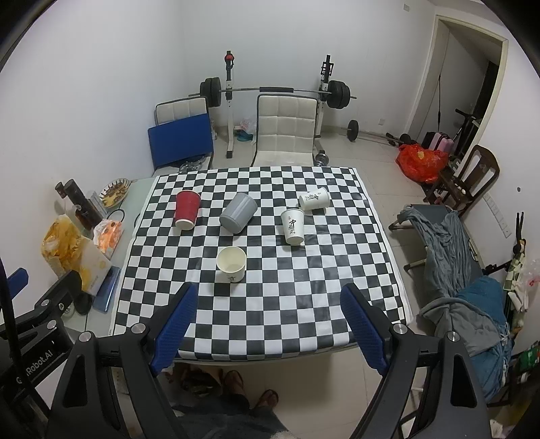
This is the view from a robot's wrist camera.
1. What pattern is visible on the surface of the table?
The table surface has a black-and-white checkered pattern.
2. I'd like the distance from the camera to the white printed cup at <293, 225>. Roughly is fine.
60cm
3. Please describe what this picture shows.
The picture shows a gripper facing a table with a few small objects on it, in a room with chairs, draped clothing and a barbell on a rack.
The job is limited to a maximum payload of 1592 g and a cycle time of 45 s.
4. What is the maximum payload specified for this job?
The maximum payload specified is 1592 g.
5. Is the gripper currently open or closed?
The gripper is open.
